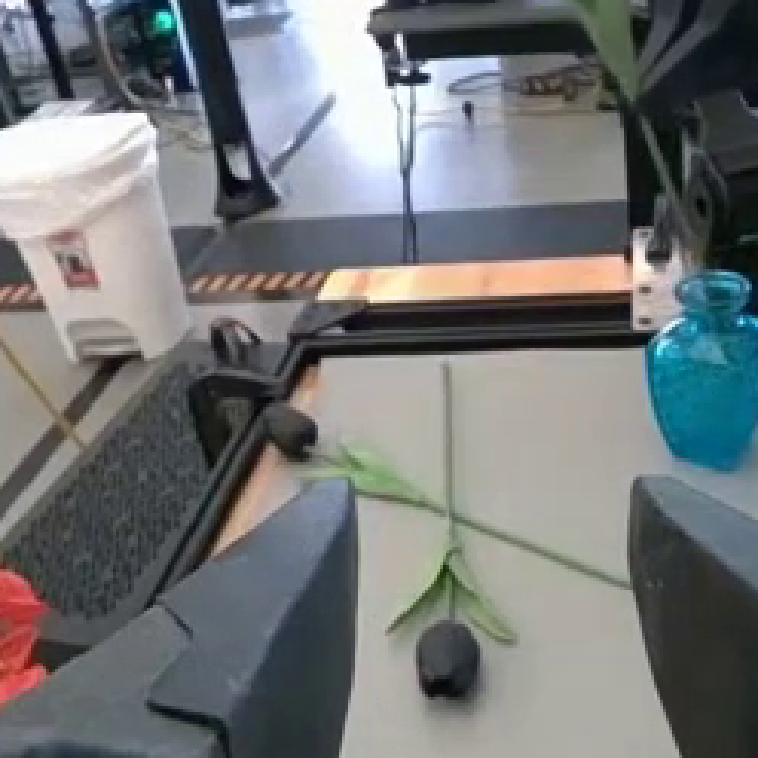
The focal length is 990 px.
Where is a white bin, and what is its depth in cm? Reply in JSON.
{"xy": [68, 169], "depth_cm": 232.5}
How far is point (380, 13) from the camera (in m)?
1.370
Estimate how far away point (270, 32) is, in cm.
523.3
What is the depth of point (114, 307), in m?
2.566
